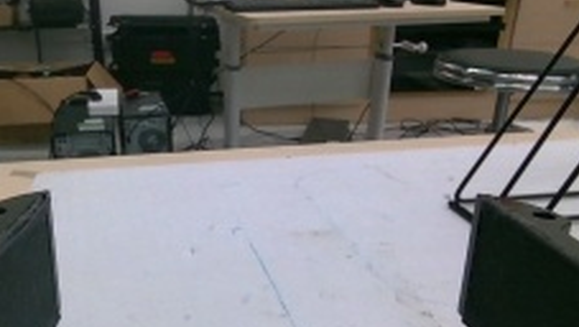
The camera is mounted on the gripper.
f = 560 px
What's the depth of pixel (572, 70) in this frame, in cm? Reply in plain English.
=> Pixel (572, 70) lies at roughly 127.9 cm from the camera.
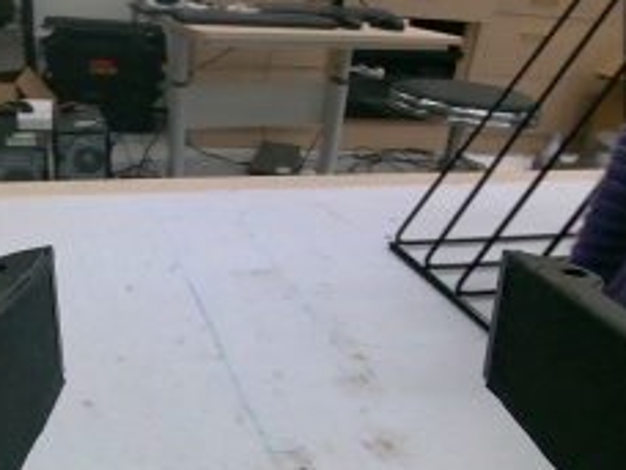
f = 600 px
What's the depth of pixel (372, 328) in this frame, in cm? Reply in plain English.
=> Pixel (372, 328) lies at roughly 30.2 cm from the camera.
